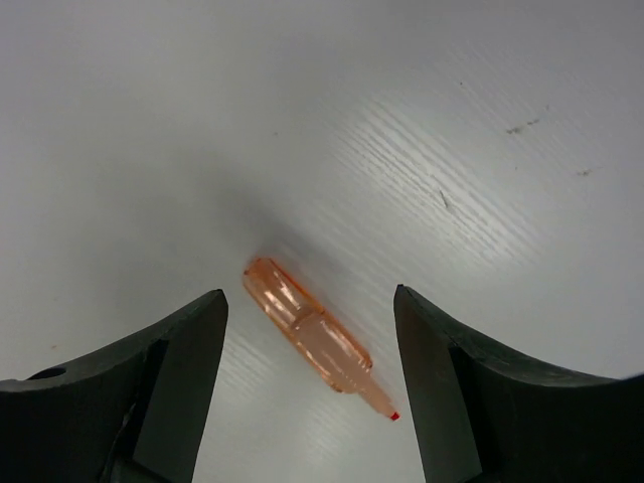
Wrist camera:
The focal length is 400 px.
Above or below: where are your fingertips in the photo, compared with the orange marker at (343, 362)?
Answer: Above.
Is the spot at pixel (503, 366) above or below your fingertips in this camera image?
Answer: Below.
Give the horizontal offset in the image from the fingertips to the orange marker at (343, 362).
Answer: Right 1.6 centimetres.
